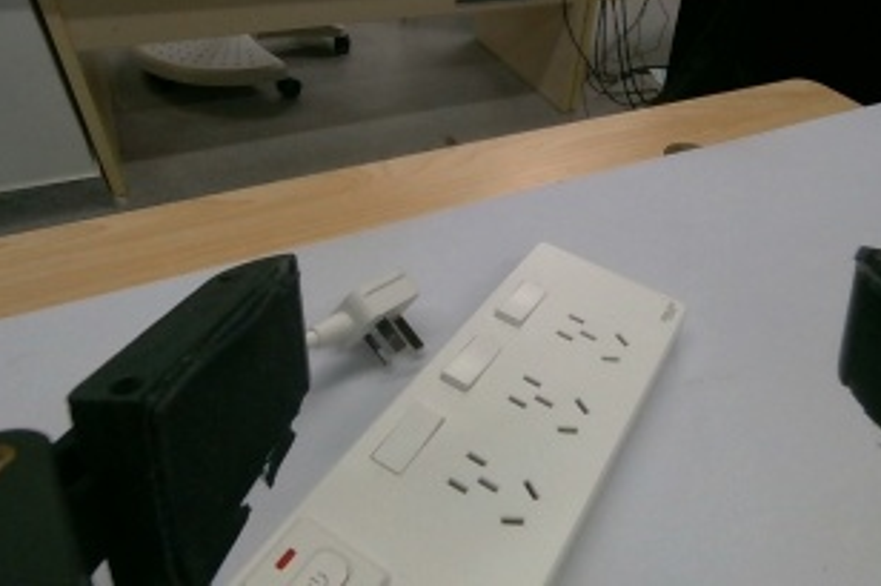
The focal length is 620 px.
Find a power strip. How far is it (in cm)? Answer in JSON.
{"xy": [447, 504], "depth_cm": 21.9}
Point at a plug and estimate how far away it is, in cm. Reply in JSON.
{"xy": [367, 321], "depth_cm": 27.2}
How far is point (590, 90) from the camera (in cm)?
187.5
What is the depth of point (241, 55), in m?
1.691
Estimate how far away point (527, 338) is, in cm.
28.3
